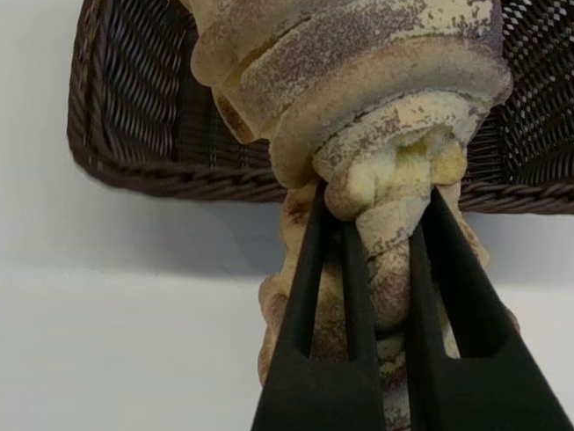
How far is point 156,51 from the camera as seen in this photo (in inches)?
14.77

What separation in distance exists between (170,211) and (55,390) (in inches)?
4.97

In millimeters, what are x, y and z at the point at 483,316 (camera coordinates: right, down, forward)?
(26, 13, 72)

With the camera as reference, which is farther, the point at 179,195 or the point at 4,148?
the point at 4,148

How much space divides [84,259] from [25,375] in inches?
2.93

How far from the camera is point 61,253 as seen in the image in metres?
0.372

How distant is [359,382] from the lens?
0.210 ft

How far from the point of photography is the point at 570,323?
14.29 inches

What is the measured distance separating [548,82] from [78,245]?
1.055 ft

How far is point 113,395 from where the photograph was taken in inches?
13.48

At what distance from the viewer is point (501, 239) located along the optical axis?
15.09 inches

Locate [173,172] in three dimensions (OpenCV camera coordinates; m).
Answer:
(-0.055, -0.021, 0.285)

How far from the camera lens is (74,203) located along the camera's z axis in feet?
1.261

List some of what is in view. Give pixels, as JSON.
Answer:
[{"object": "bread", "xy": [346, 34]}]

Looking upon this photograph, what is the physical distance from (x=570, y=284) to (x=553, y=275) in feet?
0.044

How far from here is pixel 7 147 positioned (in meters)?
0.398

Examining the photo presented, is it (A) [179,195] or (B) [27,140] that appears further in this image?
(B) [27,140]

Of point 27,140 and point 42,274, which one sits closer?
point 42,274
